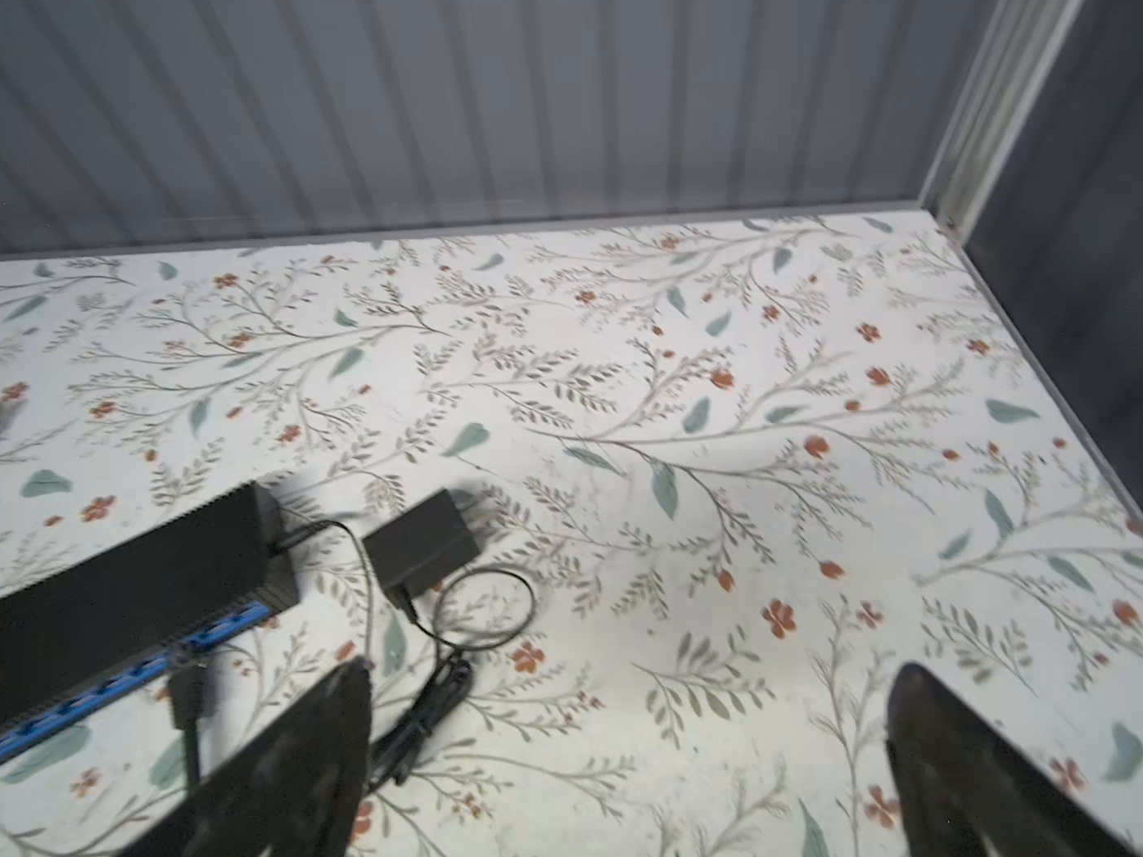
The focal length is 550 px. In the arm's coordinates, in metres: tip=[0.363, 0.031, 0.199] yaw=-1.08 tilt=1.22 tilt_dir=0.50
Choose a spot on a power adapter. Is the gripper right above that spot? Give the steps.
Power adapter: pixel (423, 541)
Spot straight below the gripper: (632, 830)
Error right in the picture ≈ -0.107 m
Error up in the picture ≈ 0.111 m
Picture right, in the arm's axes = (cos(yaw), sin(yaw)) = (cos(-1.08), sin(-1.08)) = (0.471, -0.882)
Picture up, in the arm's axes = (-sin(yaw), cos(yaw)) = (0.882, 0.471)
Move = error right * picture right + error up * picture up = -0.107 * (0.471, -0.882) + 0.111 * (0.882, 0.471) = (0.048, 0.147) m
Goal = tip + move = (0.363, 0.031) + (0.048, 0.147) = (0.411, 0.178) m
Distance to move = sqrt(0.048^2 + 0.147^2) = 0.155 m
Lined up (within 0.02 m)? 0.155 >= 0.02, so no
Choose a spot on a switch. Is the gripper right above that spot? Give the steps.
Switch: pixel (104, 624)
Spot straight below the gripper: (632, 830)
Error right in the picture ≈ -0.252 m
Error up in the picture ≈ 0.074 m
Picture right, in the arm's axes = (cos(yaw), sin(yaw)) = (cos(-1.08), sin(-1.08)) = (0.471, -0.882)
Picture up, in the arm's axes = (-sin(yaw), cos(yaw)) = (0.882, 0.471)
Move = error right * picture right + error up * picture up = -0.252 * (0.471, -0.882) + 0.074 * (0.882, 0.471) = (-0.053, 0.257) m
Goal = tip + move = (0.363, 0.031) + (-0.053, 0.257) = (0.310, 0.288) m
Distance to move = sqrt((-0.053)^2 + 0.257^2) = 0.262 m
Lined up (within 0.02 m)? 0.262 >= 0.02, so no
